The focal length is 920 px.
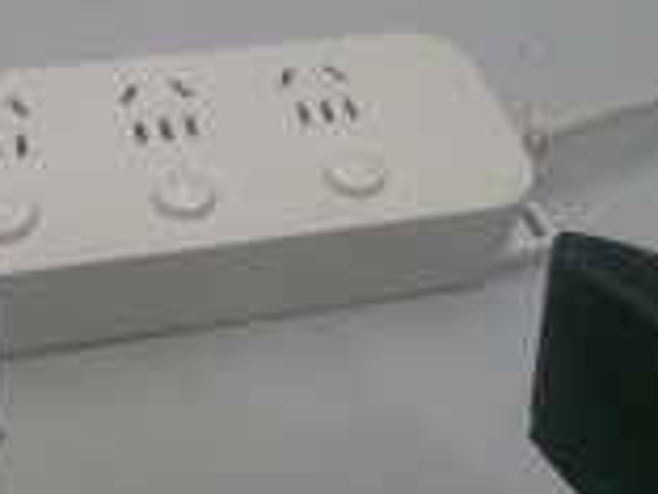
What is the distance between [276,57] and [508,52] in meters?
0.10

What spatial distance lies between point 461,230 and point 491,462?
0.177 ft

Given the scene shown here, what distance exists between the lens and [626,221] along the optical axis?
0.900 ft

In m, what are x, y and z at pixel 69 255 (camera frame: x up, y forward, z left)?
(-0.002, 0.192, 0.056)

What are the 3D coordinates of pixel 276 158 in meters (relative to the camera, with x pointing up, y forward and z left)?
(0.021, 0.222, 0.013)

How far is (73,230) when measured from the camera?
0.646 ft

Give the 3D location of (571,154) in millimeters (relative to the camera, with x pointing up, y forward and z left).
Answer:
(28, 288, -70)

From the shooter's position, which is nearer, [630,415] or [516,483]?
[630,415]

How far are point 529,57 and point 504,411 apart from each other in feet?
0.45

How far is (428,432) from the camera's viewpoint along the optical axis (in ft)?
0.72

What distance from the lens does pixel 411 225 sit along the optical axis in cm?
21.9

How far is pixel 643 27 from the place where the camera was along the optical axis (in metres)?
0.34

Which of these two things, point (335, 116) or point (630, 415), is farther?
point (335, 116)

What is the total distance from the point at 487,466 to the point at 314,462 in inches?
1.55

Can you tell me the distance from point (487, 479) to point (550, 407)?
11.5cm

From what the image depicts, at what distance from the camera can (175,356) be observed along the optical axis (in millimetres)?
218

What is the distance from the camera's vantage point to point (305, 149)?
0.23 metres

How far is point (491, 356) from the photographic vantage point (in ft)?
0.78

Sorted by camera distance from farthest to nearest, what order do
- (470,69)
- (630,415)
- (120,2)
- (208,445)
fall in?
(120,2), (470,69), (208,445), (630,415)

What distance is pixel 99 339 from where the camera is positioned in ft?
0.70

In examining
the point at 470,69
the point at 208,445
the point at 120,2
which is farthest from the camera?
the point at 120,2

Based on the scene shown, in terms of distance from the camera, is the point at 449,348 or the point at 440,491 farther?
the point at 449,348

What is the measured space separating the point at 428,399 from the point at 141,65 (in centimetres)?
11.0
